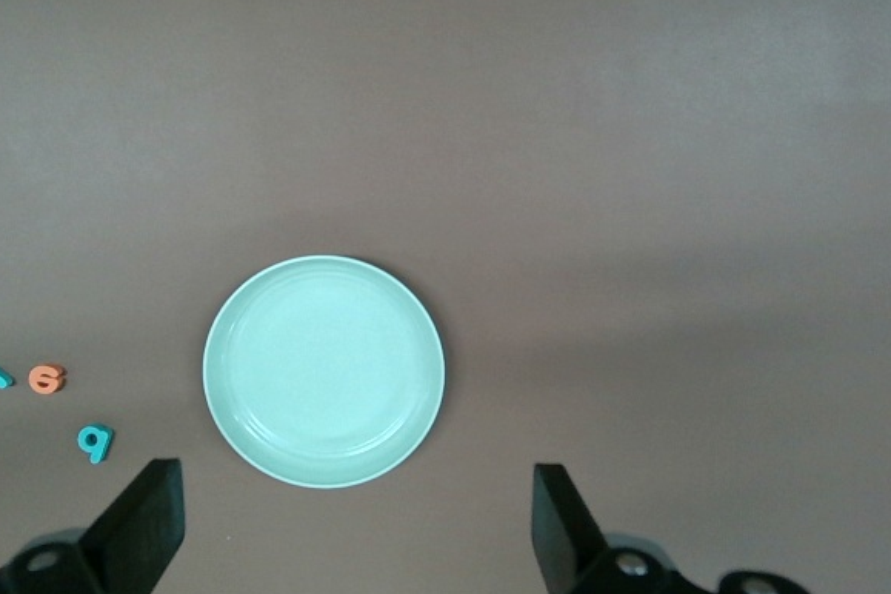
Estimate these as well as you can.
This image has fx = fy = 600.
(1) Is the blue plate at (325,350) left or right of the gripper, and by how much? (Unit: cm) Count left as positive.
Solution: +5.1
(2) Along the gripper's forward direction, how far do the fingertips have left to the blue plate? (Unit: cm)
Solution: 33.8
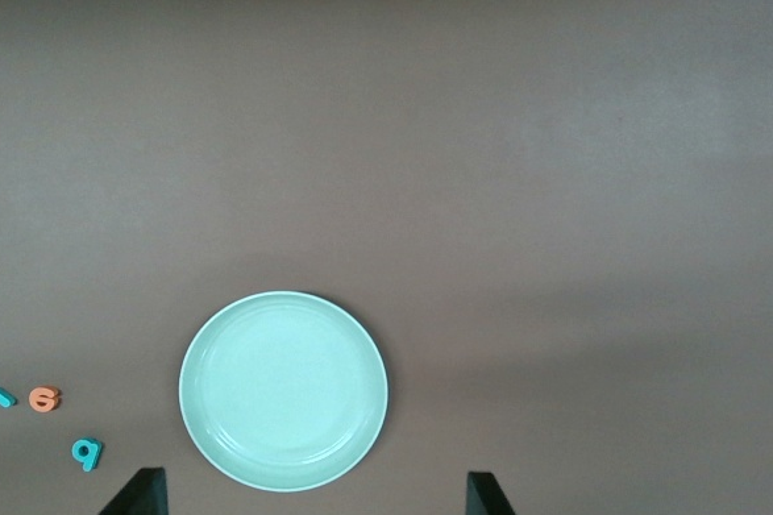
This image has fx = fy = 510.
(3) Is the blue plate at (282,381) left or right of the gripper, and by how much? (Unit: cm) Count left as positive.
Solution: +5.8
(4) Along the gripper's forward direction, how far do the fingertips have left to the blue plate? (Unit: cm)
Solution: 33.5
